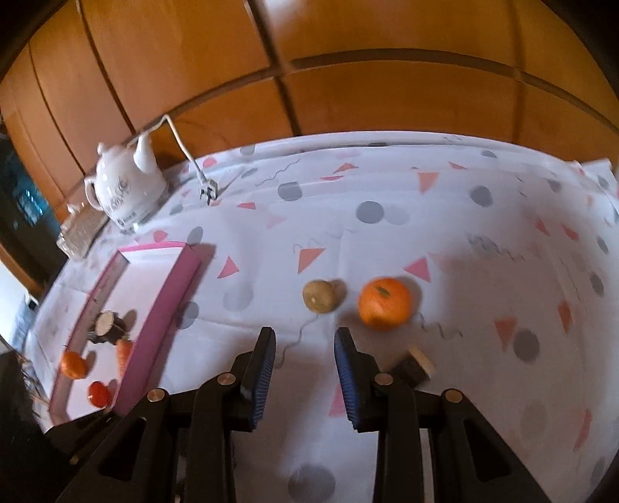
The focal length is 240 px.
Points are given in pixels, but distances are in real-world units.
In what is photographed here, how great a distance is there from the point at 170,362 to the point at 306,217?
8.22 inches

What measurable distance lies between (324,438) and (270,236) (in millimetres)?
203

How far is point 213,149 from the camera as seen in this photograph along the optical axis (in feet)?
1.35

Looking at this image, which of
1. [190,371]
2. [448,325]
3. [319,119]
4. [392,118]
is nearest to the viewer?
[448,325]

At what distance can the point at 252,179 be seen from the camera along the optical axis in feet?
1.16

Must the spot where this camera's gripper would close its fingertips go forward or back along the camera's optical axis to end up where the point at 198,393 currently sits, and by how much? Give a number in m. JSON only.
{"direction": "back", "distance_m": 0.062}

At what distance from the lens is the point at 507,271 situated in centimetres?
16.2

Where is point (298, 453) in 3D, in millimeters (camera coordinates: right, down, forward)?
(-4, 121, 122)

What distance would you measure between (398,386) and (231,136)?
46.1 cm

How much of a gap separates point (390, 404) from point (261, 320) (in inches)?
5.73

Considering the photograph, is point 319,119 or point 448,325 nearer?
point 448,325

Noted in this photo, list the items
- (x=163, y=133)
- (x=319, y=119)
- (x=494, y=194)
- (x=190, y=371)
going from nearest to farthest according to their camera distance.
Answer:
(x=190, y=371) → (x=494, y=194) → (x=319, y=119) → (x=163, y=133)

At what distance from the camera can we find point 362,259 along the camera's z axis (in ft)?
0.70

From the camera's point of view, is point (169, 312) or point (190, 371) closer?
point (190, 371)

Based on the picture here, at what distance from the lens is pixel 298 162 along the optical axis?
33.9 centimetres

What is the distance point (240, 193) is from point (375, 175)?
18.8cm

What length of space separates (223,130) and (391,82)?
0.31m

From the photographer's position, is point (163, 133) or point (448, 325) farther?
point (163, 133)

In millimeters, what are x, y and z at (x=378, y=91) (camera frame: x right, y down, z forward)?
(111, -268, 271)

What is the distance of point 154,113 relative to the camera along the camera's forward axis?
346mm

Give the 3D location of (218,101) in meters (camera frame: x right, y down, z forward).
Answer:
(-0.155, -0.300, 0.326)

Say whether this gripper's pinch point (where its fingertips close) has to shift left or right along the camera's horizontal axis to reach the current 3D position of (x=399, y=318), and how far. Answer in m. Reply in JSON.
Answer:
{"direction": "right", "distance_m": 0.063}

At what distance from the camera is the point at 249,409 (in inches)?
2.59

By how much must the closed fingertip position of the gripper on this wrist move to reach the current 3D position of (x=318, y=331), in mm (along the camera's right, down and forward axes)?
(10, 11, 50)

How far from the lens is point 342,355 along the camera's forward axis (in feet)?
0.33

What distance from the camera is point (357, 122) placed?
1.056 ft

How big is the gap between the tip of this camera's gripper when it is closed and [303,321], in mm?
58
